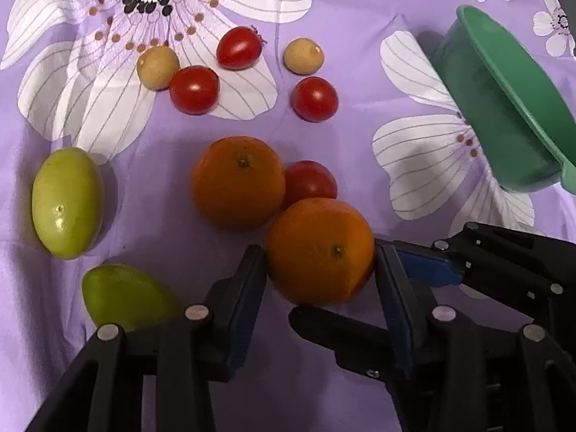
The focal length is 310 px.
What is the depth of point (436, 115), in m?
0.223
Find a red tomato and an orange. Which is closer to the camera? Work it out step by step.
Red tomato: at (314, 100), depth: about 18.2 cm
Orange: at (319, 243), depth: about 10.8 cm
Compare the depths: 10.8 < 18.2
Closer to the camera: orange
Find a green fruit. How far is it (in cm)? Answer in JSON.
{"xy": [66, 189], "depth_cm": 8.8}
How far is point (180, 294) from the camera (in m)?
0.118
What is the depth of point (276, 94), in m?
0.195
